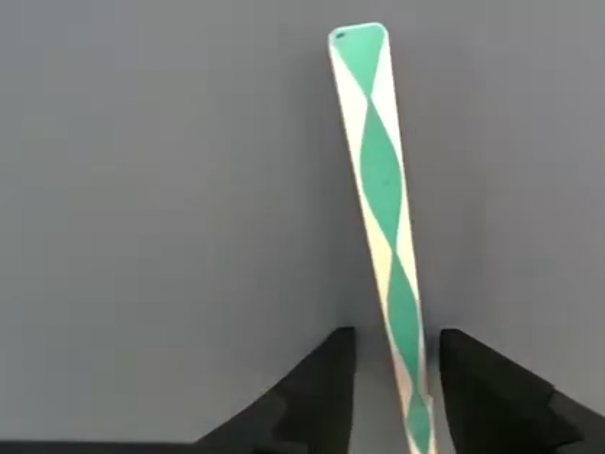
- distance from fingertips to the green-patterned utensil handle at pixel <383, 218>: 3.8 centimeters
